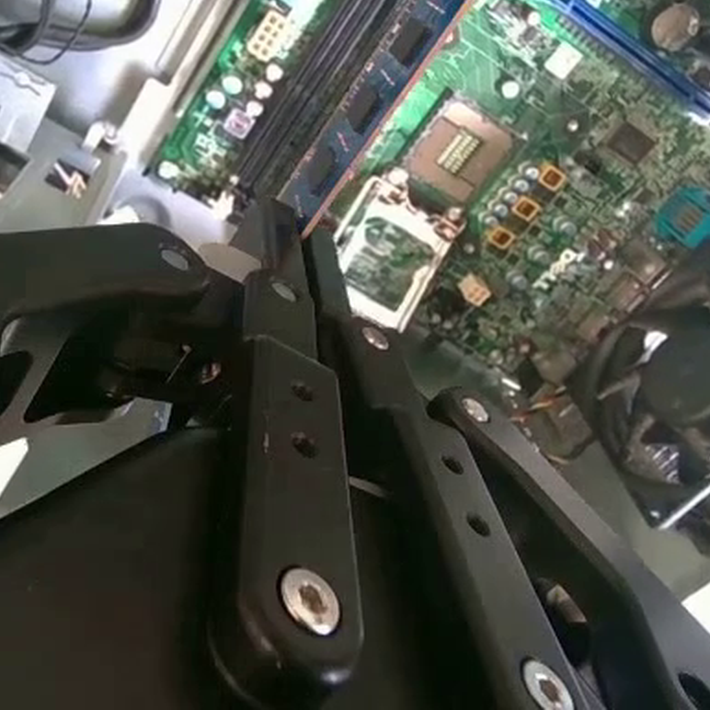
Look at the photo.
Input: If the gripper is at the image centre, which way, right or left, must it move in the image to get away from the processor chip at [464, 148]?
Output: Left
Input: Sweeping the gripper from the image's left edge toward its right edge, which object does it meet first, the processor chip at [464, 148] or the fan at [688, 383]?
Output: The processor chip
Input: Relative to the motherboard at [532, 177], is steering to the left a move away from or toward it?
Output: Away from
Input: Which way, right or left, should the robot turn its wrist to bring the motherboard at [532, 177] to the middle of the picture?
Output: Right
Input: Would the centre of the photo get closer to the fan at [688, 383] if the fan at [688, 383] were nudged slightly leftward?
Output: Yes
